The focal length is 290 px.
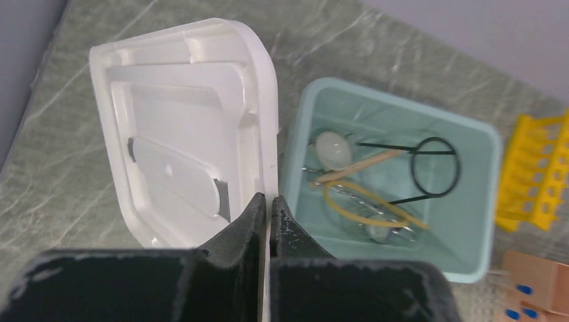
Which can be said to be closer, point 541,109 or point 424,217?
point 424,217

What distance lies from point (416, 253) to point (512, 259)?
267 millimetres

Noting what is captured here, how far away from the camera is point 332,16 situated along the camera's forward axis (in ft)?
1.62

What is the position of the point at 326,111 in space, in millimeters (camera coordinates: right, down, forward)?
(61, -74, 415)

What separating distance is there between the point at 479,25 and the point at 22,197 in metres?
0.74

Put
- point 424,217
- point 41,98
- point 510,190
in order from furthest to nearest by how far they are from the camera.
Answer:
point 510,190
point 424,217
point 41,98

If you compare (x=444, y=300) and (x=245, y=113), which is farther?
(x=245, y=113)

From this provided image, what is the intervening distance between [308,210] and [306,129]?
0.19 m

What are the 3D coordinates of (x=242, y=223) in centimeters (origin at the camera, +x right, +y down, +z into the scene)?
(-1.4, 2.1, 9.9)

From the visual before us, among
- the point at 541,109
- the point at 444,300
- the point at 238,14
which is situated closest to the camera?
the point at 444,300

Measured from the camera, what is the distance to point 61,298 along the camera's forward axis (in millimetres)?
31

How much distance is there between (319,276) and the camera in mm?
33

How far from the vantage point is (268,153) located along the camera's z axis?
13.9 centimetres

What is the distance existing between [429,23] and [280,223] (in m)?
0.57

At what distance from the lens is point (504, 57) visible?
55.5 cm

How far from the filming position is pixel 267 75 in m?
0.13

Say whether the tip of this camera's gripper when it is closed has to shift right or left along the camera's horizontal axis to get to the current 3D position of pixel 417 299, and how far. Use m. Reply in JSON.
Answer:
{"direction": "right", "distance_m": 0.021}

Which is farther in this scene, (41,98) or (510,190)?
(510,190)

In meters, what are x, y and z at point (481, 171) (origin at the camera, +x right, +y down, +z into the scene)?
(0.277, 0.012, 0.403)

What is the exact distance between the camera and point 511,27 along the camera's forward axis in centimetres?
48.0

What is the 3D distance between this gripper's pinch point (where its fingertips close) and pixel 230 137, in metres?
0.04

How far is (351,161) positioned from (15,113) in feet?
1.54

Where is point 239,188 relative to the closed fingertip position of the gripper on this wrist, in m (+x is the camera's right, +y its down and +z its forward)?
(-0.018, -0.003, 0.009)

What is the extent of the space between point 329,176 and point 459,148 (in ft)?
0.65

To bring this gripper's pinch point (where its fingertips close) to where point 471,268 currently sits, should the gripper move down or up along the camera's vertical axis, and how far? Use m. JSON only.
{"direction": "down", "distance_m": 0.123}

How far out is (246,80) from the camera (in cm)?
13.9

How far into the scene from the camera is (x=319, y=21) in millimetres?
488
